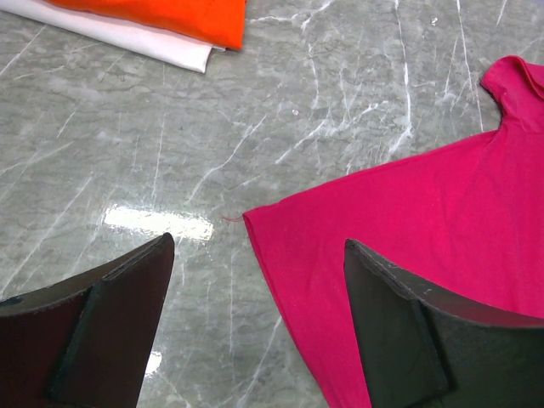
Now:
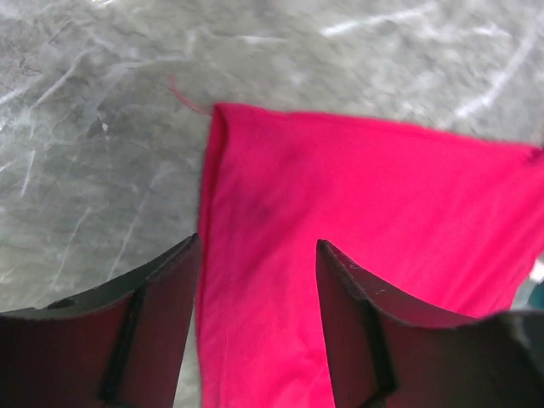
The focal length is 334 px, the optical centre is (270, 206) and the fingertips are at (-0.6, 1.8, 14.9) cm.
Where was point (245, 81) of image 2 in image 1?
[251, 199]
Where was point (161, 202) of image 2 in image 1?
[240, 268]
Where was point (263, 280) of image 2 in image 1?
[319, 296]
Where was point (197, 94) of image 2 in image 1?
[233, 214]
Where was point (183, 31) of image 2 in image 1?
[217, 195]
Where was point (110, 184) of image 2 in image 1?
[213, 267]
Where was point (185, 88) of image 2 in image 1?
[227, 214]
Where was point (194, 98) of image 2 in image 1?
[233, 216]
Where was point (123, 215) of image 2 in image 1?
[225, 280]
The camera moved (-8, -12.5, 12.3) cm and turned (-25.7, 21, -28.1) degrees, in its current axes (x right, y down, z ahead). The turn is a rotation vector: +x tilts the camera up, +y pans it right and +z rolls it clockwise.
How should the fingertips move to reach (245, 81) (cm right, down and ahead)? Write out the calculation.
Same point in image 1: (251, 199)
Lens distortion: small
Without the rotation = (251, 199) rotated by (25.7, -21, 28.1) degrees = (161, -13)
Disparity in y = -13 − 81 = -94 px
Pixels from centre = -13 − 206 = -219 px
Depth = (focal length × move down − pixels from centre × move ahead) ÷ disparity = (334 × (-12.5) − (-219) × 12.3) ÷ (-94) = (-4175 − (-2693.7)) ÷ (-94) = -1481.3 ÷ (-94) = 15.8 cm
Right of the camera = (x − centre x) × depth ÷ focal length = (245 − 270) × 15.8 ÷ 334 = -1.2 cm
Down from the camera = (y − centre y) × depth ÷ focal length = (81 − 206) × 15.8 ÷ 334 = -5.9 cm
From the fingertips = (right, down, depth) − fingertips = (-1.2, -5.9, 15.8) − (-0.6, 1.8, 14.9) = (-0.6, -7.7, 0.9) cm
Would closing now pinch that exact spot? no
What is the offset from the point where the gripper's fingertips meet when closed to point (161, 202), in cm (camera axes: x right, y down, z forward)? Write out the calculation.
Same point in image 1: (240, 268)
Lens distortion: small
Without the rotation = (240, 268) rotated by (25.7, -21, 28.1) degrees = (115, 59)
Disparity in y = 59 − 202 = -143 px
Pixels from centre = 59 − 206 = -147 px
Depth = (focal length × move down − pixels from centre × move ahead) ÷ disparity = (334 × (-12.5) − (-147) × 12.3) ÷ (-143) = (-4175 − (-1808.1)) ÷ (-143) = -2366.9 ÷ (-143) = 16.6 cm
Right of the camera = (x − centre x) × depth ÷ focal length = (161 − 270) × 16.6 ÷ 334 = -5.4 cm
Down from the camera = (y − centre y) × depth ÷ focal length = (202 − 206) × 16.6 ÷ 334 = -0.2 cm
From the fingertips = (right, down, depth) − fingertips = (-5.4, -0.2, 16.6) − (-0.6, 1.8, 14.9) = (-4.8, -2.0, 1.7) cm
Would closing now pinch that exact spot? no
